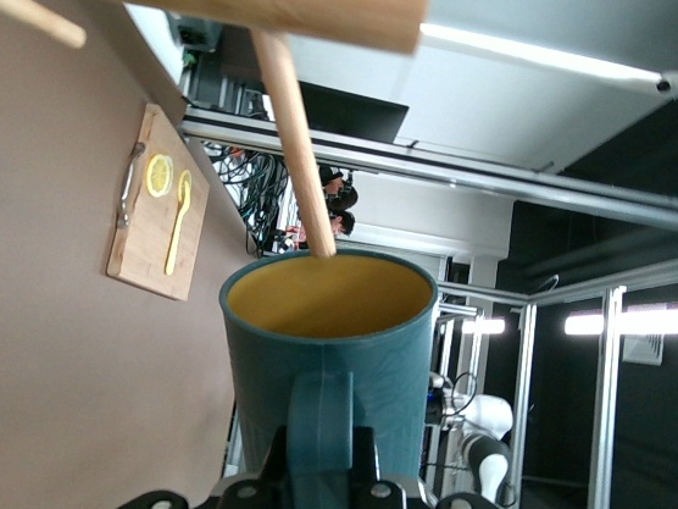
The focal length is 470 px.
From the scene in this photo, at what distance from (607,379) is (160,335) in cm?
126.7

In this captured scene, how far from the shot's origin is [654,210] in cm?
81.7

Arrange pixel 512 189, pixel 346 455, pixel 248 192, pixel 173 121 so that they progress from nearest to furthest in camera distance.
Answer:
pixel 346 455 → pixel 173 121 → pixel 512 189 → pixel 248 192

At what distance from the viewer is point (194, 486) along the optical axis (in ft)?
4.338

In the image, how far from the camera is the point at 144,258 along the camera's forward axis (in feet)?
2.225

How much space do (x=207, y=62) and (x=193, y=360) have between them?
0.657m

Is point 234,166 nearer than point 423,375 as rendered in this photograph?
No

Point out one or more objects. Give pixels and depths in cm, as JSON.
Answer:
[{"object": "central post", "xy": [240, 4], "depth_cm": 12.8}]

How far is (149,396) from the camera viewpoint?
833mm

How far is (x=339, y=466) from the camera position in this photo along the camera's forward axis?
119mm

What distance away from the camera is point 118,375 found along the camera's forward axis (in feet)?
2.240

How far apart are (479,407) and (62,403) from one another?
0.934 meters

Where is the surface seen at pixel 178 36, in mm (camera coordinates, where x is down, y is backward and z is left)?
(-323, -718, 237)

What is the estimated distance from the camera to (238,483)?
118 mm

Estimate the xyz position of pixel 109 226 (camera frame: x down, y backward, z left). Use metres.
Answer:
(-0.034, -0.591, 0.283)

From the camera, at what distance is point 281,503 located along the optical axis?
0.124m

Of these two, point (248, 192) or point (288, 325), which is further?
point (248, 192)

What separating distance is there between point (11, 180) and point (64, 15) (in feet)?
0.536
